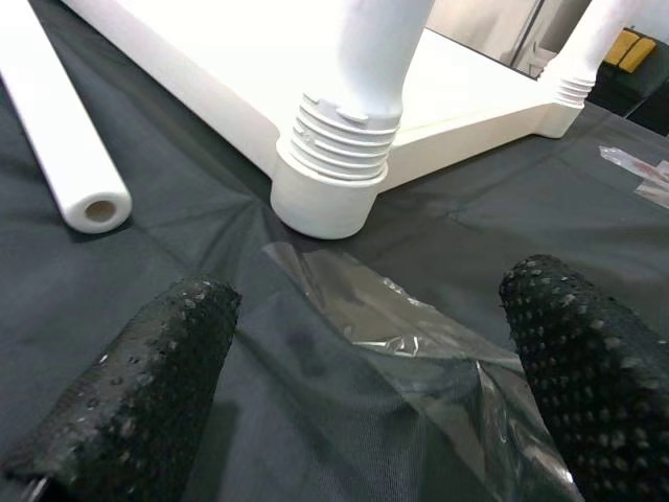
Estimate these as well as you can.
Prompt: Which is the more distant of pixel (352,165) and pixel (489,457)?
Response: pixel (352,165)

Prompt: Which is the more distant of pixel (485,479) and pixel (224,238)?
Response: pixel (224,238)

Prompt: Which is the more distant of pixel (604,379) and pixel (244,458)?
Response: pixel (244,458)

